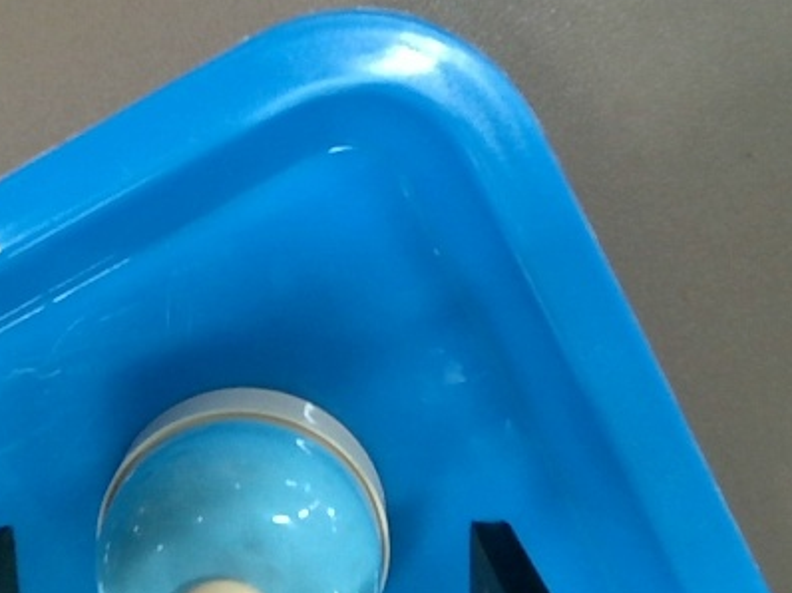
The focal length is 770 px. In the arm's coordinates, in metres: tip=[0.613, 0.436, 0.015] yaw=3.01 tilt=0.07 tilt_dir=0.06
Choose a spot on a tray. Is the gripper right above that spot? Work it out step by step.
Tray: at (335, 219)
Where the gripper would land: (242, 538)
Offset right in the picture ≈ 0.020 m
Offset up in the picture ≈ 0.066 m
Picture right, in the arm's axes = (cos(yaw), sin(yaw)) = (cos(3.01), sin(3.01)) = (-0.991, 0.131)
Picture up, in the arm's axes = (-sin(yaw), cos(yaw)) = (-0.131, -0.991)
Move = offset right × picture right + offset up × picture up = 0.020 × (-0.991, 0.131) + 0.066 × (-0.131, -0.991) = (-0.028, -0.063) m
Goal = tip + move = (0.613, 0.436) + (-0.028, -0.063) = (0.585, 0.373) m
Length of the move = √((-0.028)² + (-0.063)²) = 0.069 m
Lined up (within 0.02 m)? 0.069 ≥ 0.02, so no
